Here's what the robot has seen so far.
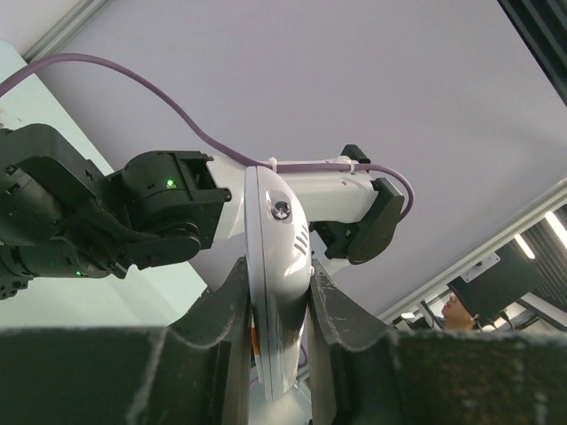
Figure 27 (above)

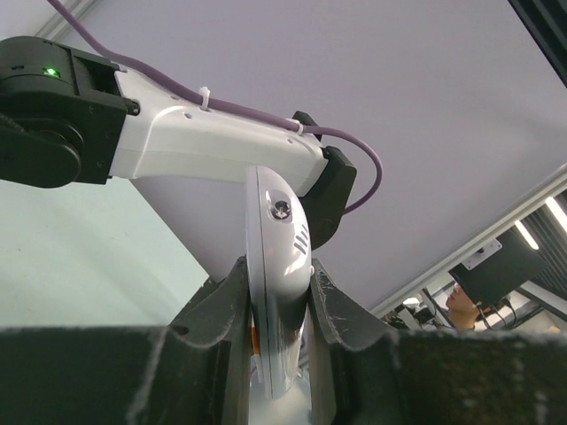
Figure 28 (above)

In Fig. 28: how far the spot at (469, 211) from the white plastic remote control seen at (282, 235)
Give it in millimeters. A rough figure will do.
roughly 834mm
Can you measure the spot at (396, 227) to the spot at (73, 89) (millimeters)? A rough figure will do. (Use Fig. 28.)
roughly 767mm
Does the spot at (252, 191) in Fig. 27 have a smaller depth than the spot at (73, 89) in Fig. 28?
yep
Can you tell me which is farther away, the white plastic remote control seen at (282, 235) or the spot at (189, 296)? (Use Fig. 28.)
the spot at (189, 296)
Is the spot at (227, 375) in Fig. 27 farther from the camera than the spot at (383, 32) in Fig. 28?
nope
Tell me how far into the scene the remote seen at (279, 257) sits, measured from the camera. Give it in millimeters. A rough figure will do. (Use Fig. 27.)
roughly 104mm
